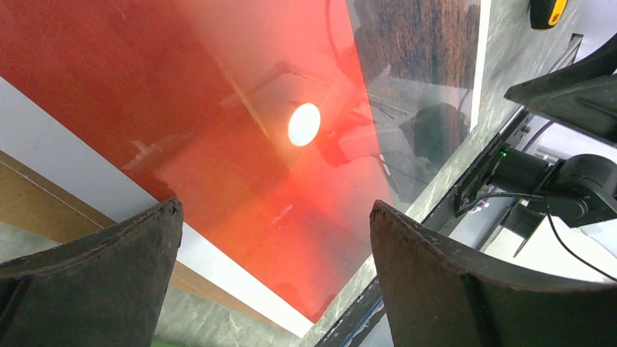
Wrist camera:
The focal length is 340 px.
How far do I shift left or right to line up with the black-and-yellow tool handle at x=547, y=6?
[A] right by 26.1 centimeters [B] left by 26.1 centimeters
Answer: [A] right by 26.1 centimeters
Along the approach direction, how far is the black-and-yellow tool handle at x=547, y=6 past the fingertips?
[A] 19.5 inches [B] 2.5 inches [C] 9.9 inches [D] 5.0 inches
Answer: [C] 9.9 inches
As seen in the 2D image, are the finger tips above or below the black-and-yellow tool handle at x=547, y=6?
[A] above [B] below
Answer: [B] below
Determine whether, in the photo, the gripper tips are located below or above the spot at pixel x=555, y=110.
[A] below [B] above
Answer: [A] below
